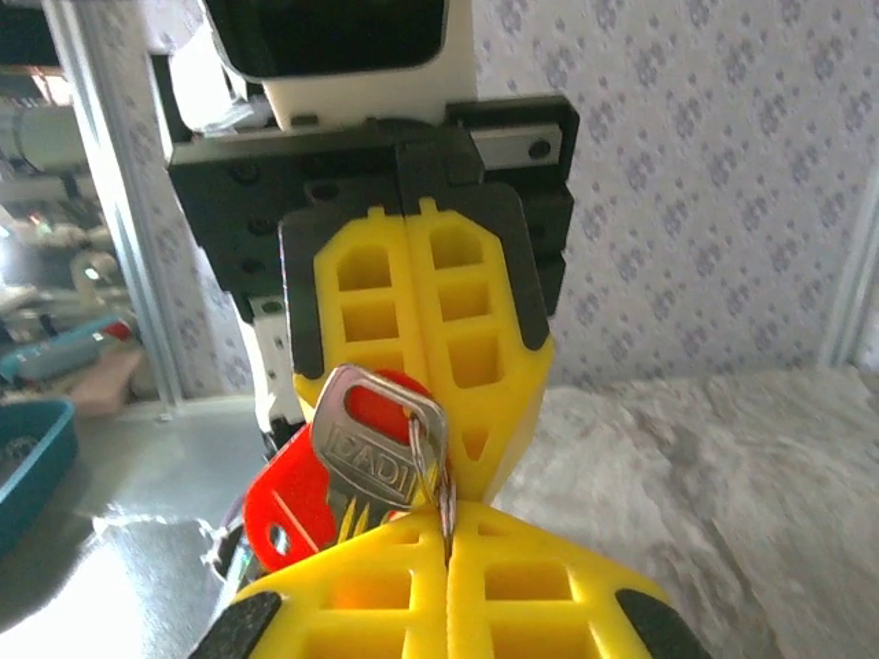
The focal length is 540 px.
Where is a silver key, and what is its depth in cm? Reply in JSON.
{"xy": [377, 474], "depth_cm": 9.4}
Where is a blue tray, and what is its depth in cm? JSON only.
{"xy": [41, 419], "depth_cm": 65.6}
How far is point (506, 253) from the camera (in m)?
0.111
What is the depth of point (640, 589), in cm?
6.4
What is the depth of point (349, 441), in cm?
9.5
